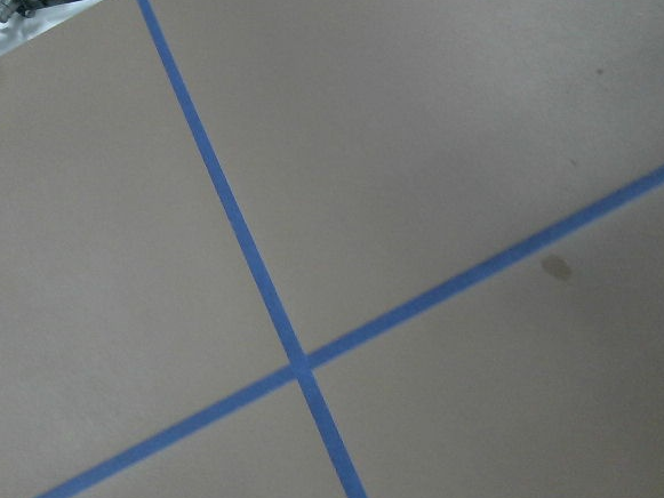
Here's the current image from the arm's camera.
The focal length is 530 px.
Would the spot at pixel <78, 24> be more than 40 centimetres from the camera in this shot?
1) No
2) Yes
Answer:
2
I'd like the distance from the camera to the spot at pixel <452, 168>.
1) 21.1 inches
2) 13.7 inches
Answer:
2
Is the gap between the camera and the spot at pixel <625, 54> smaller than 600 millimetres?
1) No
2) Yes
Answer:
2
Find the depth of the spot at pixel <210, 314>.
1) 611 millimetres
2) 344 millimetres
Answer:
2
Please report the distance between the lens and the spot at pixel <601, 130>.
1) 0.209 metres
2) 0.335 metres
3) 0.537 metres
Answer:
2
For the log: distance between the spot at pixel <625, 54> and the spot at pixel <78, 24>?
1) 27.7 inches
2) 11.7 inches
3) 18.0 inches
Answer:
3
